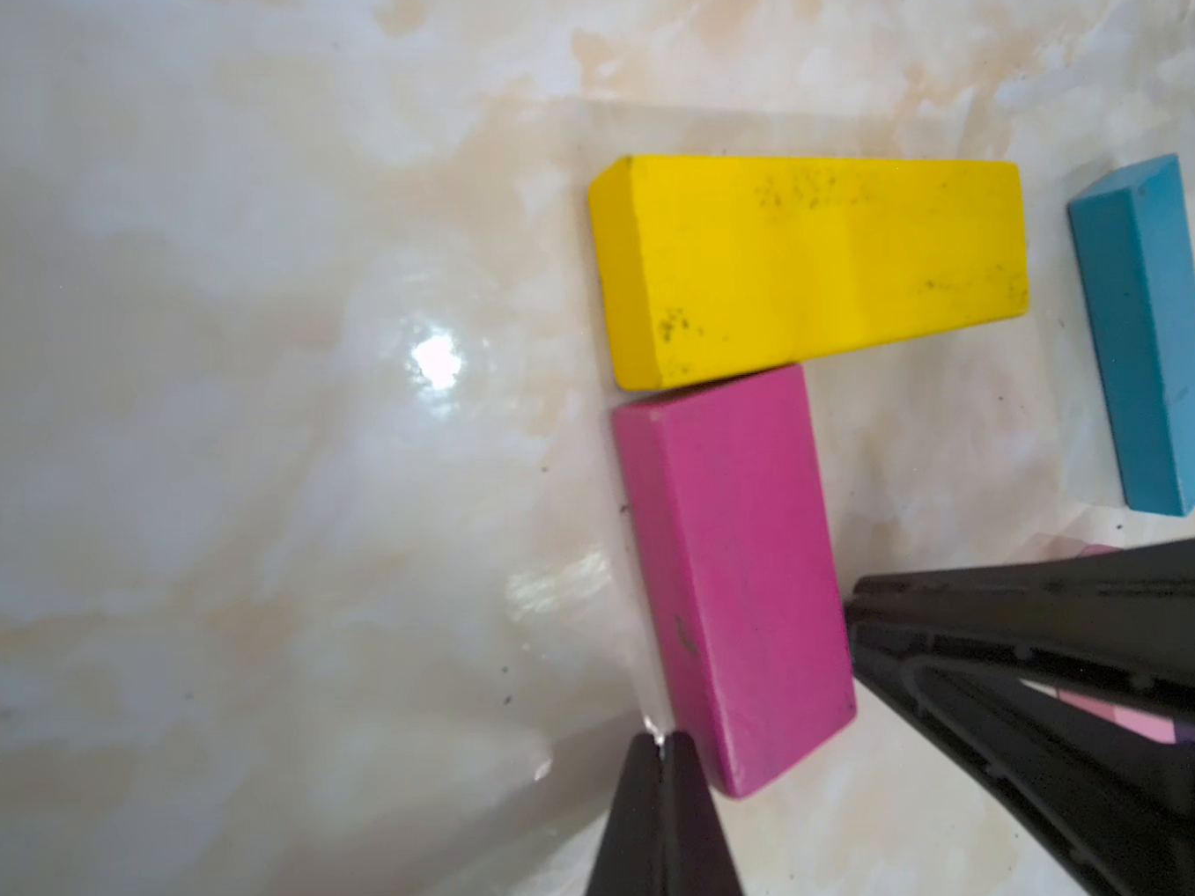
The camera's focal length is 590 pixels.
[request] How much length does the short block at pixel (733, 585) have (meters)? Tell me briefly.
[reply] Roughly 0.059 meters.
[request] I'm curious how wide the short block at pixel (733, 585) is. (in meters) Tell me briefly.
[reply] The short block at pixel (733, 585): about 0.031 meters.
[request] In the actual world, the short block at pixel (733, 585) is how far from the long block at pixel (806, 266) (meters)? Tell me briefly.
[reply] Just about 0.047 meters.
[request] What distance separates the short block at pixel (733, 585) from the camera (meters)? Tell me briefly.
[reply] Approximately 0.088 meters.
